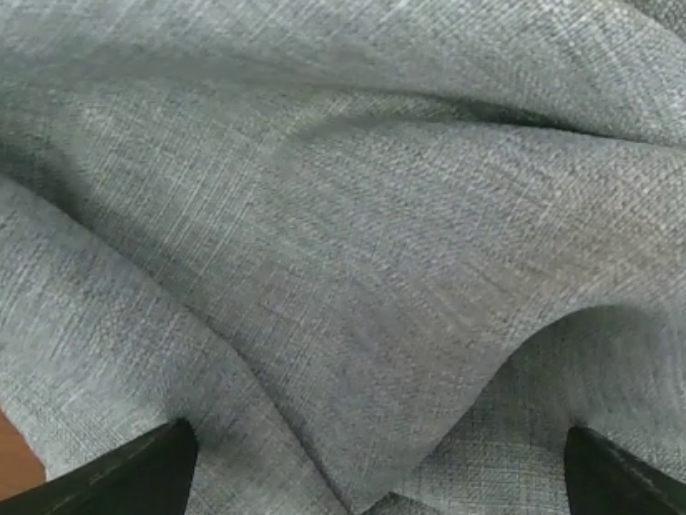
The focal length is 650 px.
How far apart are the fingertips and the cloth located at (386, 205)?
2.2 in.
